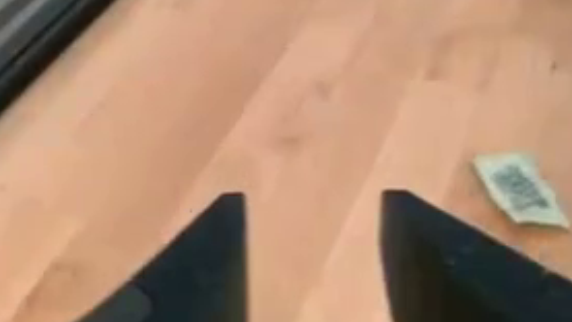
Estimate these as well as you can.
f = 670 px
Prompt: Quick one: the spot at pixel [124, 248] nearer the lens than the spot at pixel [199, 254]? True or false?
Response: false

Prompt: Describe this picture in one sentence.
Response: A blurry view down at a light wood surface, with two dark gripper fingers at the bottom, a small pale item with dark markings on the right, and a dark edge in the top left corner.

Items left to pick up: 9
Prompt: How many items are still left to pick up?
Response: 9 items

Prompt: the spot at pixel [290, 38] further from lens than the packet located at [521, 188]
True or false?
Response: true

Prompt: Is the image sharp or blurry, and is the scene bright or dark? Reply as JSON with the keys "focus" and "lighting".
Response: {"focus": "blurry", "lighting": "bright"}

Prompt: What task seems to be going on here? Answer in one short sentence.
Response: The open gripper may be about to pick up the small pale item, but one photo can't confirm that.

